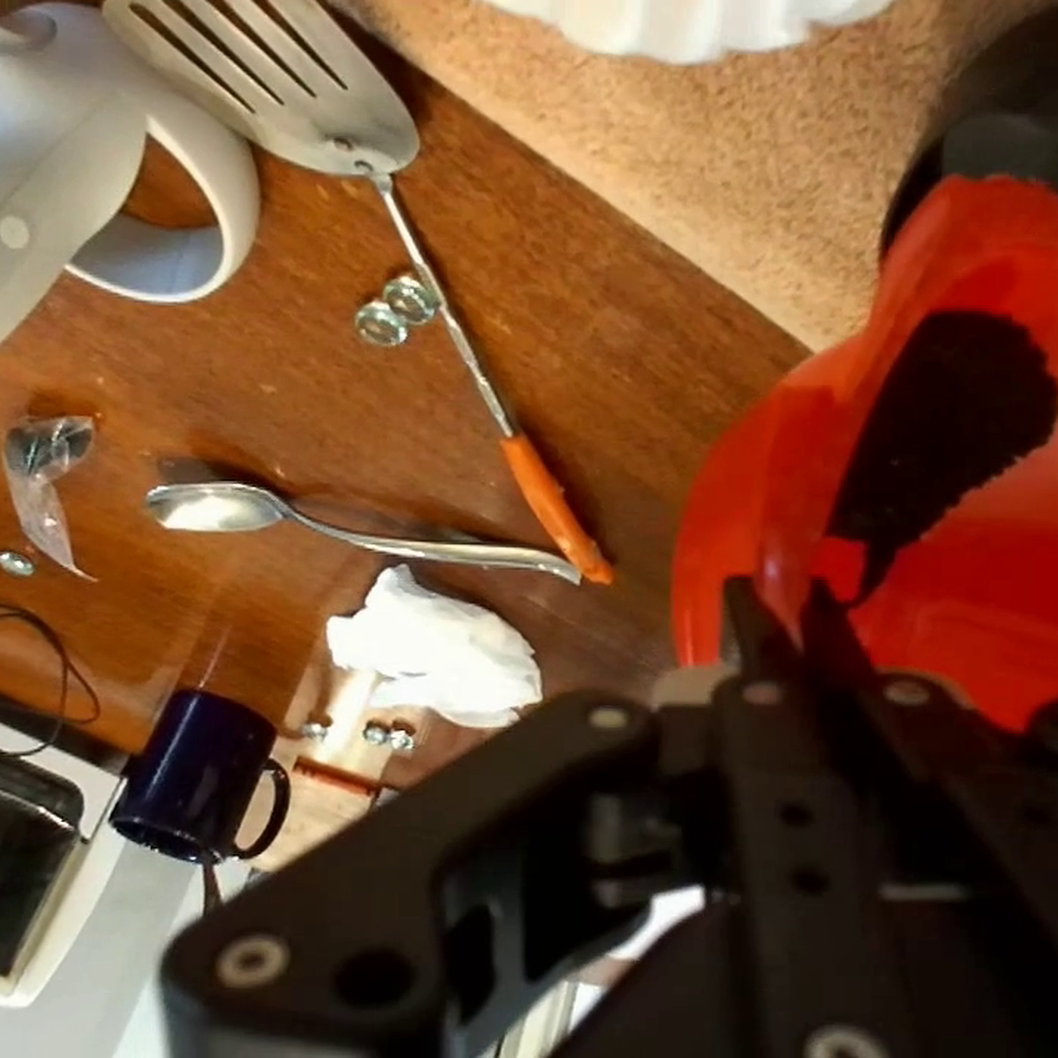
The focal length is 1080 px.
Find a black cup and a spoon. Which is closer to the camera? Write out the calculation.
Black cup: pixel (199, 768), depth ≈ 75.0 cm
Spoon: pixel (192, 506), depth ≈ 52.0 cm
Comparison: 52.0 < 75.0
Closer to the camera: spoon
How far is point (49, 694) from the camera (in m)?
0.85
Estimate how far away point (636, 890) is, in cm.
12.4
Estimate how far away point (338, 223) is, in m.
0.37
